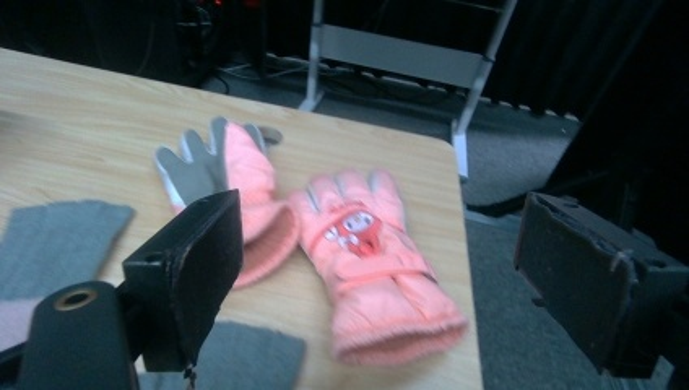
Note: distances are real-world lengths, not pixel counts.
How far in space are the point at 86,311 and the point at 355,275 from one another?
0.201 m

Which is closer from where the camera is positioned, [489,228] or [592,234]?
[592,234]

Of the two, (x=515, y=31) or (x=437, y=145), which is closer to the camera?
(x=437, y=145)

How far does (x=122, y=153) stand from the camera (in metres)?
0.387

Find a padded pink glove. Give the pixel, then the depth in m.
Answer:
[369, 251], 0.280 m

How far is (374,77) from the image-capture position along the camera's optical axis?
2.037 meters

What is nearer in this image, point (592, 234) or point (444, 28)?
point (592, 234)

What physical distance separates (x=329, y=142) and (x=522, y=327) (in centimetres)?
82.7

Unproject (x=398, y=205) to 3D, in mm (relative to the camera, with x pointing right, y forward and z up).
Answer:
(49, 316, -10)

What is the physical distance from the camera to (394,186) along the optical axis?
1.109 feet

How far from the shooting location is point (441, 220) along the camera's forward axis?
37.2cm

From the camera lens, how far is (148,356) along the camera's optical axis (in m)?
0.066

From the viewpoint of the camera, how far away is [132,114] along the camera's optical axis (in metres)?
0.446

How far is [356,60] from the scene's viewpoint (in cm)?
156.0

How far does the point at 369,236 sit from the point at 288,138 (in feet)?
0.701

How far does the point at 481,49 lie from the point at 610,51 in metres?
0.646

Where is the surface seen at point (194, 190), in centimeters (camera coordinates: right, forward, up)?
(-13.2, 31.1, 0.3)

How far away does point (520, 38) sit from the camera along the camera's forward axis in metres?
1.743
